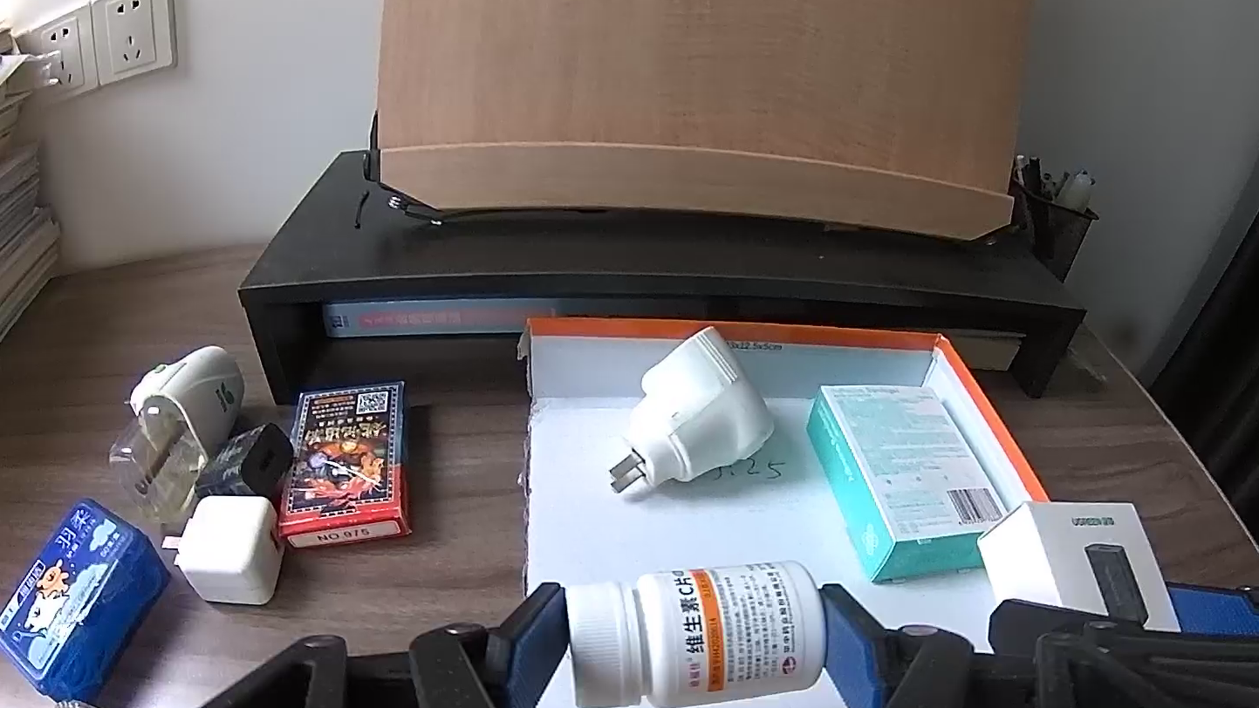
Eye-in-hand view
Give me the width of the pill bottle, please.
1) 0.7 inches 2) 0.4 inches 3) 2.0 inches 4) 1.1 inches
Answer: 4
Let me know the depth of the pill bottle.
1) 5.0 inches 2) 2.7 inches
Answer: 1
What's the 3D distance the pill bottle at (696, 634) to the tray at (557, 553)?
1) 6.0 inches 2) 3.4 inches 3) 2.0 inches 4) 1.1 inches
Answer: 1
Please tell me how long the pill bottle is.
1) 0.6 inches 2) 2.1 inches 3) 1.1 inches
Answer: 2
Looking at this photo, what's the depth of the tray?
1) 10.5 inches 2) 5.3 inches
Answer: 1
